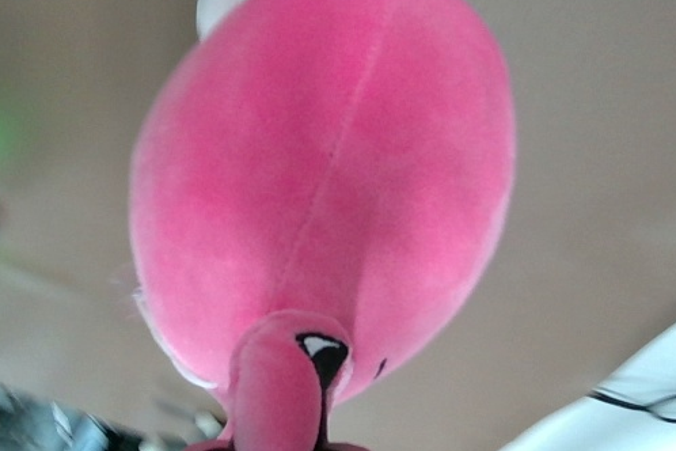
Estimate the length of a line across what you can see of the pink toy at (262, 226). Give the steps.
Actual size ≈ 13.0 cm
Edges: (138, 144), (431, 337)
Size in the image = sqrt((431 - 138)^2 + (337 - 144)^2) = 351 px
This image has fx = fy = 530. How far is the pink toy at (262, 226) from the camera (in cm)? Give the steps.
Depth = focal length * actual size / size in the image = 530 * 13.0 / 351 = 19.6 cm
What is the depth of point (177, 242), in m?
0.176
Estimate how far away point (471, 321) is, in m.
0.709
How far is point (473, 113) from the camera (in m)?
0.190
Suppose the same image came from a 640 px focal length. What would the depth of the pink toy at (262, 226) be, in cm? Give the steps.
Depth = focal length * actual size / size in the image = 640 * 13.0 / 351 = 23.7 cm
